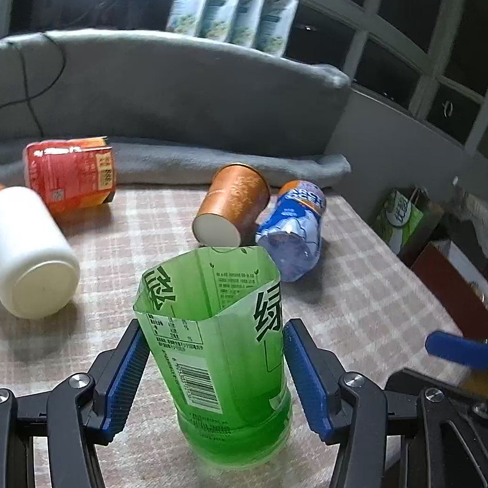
<question>I'm curious how wide the blue cup at pixel <293, 230> is. [inches]</question>
<answer>2.4</answer>
<question>Who's farther from the camera here, the red cup at pixel <69, 179> or the green cup at pixel <218, 352>?</question>
<answer>red cup</answer>
<question>Seen from the camera, which is farther off, the blue cup at pixel <293, 230> or the white cup at pixel <24, 254>?</question>
<answer>blue cup</answer>
